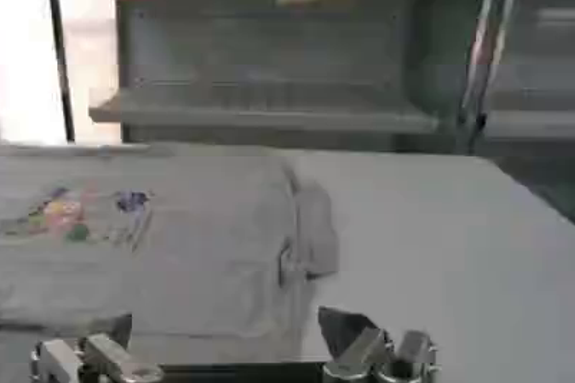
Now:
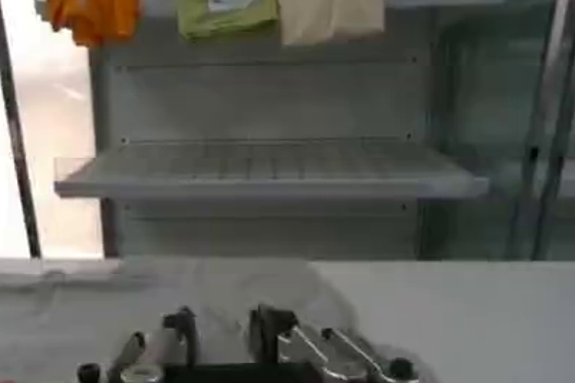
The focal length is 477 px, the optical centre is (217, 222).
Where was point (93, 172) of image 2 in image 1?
[119, 102]
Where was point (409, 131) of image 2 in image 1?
[387, 80]
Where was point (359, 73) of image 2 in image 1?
[346, 28]
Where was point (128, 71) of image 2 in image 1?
[149, 18]
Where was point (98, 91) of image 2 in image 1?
[123, 36]
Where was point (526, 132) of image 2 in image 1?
[464, 79]
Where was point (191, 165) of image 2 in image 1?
[200, 100]
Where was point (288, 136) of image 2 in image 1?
[284, 81]
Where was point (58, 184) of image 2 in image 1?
[91, 109]
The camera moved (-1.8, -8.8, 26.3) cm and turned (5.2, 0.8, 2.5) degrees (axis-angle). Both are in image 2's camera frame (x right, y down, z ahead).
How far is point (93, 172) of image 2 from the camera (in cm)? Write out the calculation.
In image 1: (119, 102)
Lens distortion: small
Corrected for the turn = (119, 102) rotated by (-5.2, -0.8, -2.5) degrees = (110, 151)
Disparity in y = 151 - 172 = -21 px
Pixels from centre = 151 - 222 = -71 px
Depth = (focal length * move down - pixels from centre * move ahead) / disparity = (477 * (-8.8) - (-71) * 26.3) / (-21) = (-4197.6 - (-1867.3)) / (-21) = -2330.3 / (-21) = 111.0 cm
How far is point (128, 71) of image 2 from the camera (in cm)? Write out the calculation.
In image 1: (149, 18)
Lens distortion: small
Corrected for the turn = (149, 18) rotated by (-5.2, -0.8, -2.5) degrees = (137, 70)
Disparity in x = 137 - 128 = 9 px, too small to triangulate
Depth by eye: about 131.1 cm
